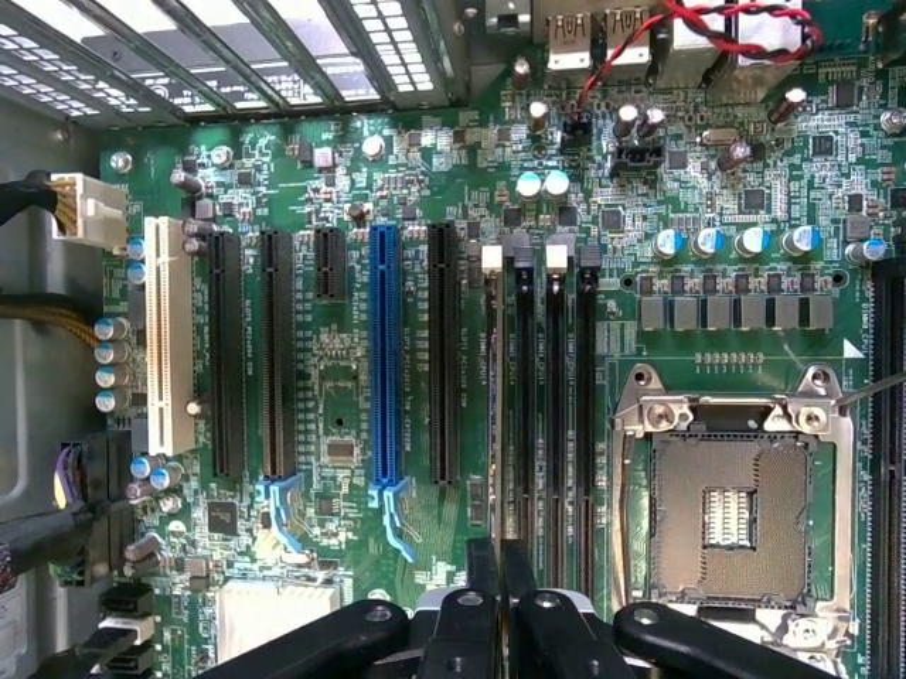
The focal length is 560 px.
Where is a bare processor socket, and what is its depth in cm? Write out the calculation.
Position in the image: (729, 511)
Endpoints: (727, 601), (732, 434)
Apparent size = √((732 − 727)² + (601 − 434)²) = 167 px
Actual size ≈ 5.7 cm
Distance = focal length × actual size / apparent size = 560 × 5.7 / 167 = 19.1 cm
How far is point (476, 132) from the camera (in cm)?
19.6
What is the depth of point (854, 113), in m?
0.18
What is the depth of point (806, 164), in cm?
18.1
